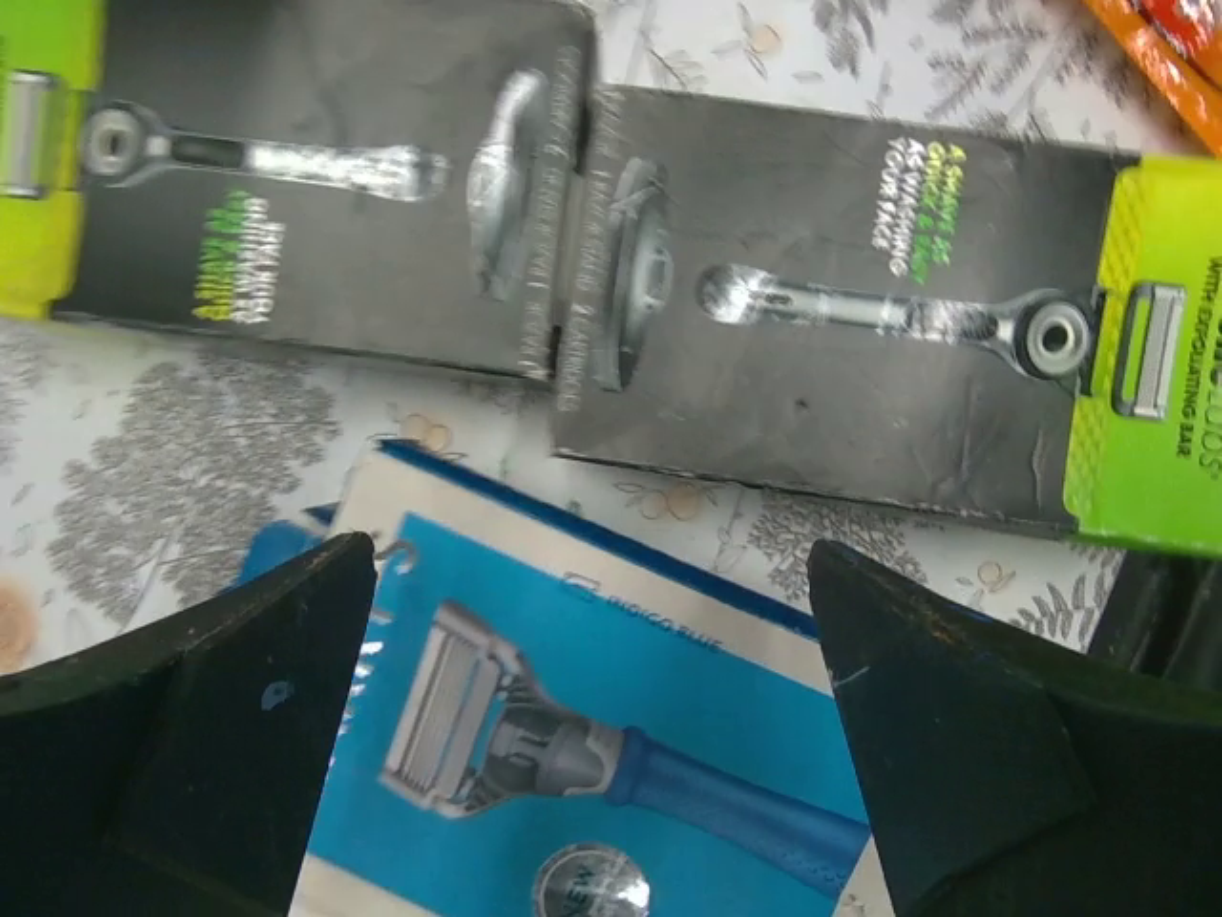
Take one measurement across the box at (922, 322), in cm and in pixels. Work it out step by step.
True span ≈ 15.8 cm
Edge pixels: (576, 277), (1197, 358)
Span in the image = √((1197 − 576)² + (358 − 277)²) = 626 px
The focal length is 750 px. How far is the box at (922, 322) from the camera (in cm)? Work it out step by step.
Depth = focal length × true span / span in the image = 750 × 15.8 / 626 = 18.9 cm
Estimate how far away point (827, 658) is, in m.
0.140
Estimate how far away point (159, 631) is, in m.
0.096
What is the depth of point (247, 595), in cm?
10.9
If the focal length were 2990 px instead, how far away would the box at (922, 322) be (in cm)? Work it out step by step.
Depth = focal length × true span / span in the image = 2990 × 15.8 / 626 = 75.5 cm
